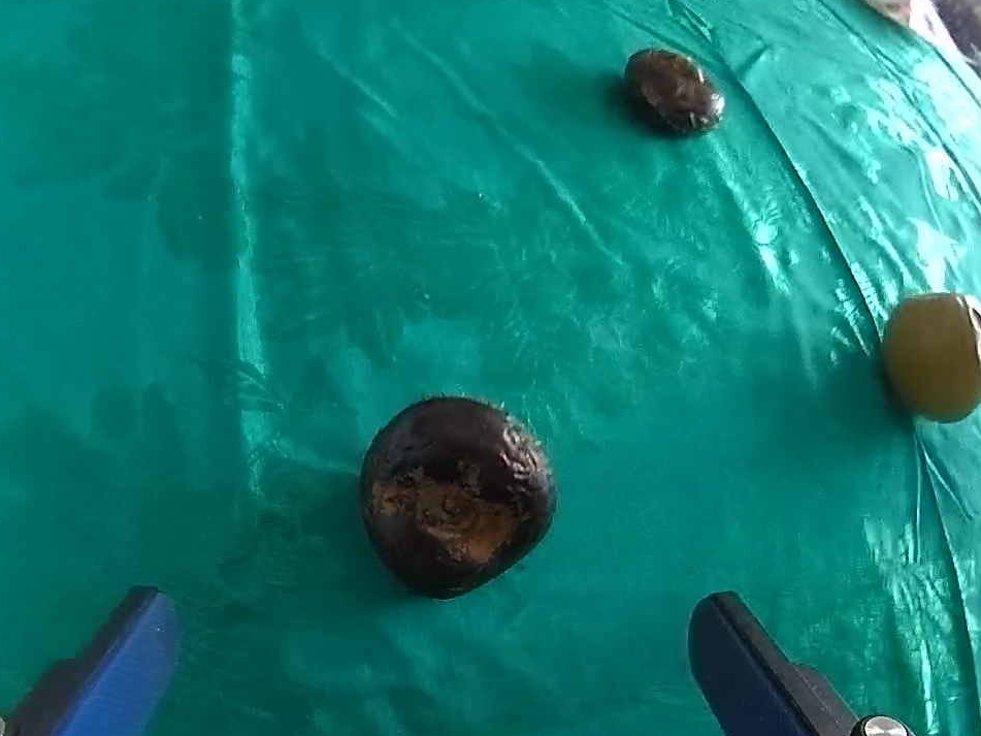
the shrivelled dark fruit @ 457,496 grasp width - 1.6 inches
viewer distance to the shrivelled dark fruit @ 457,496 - 4.9 inches
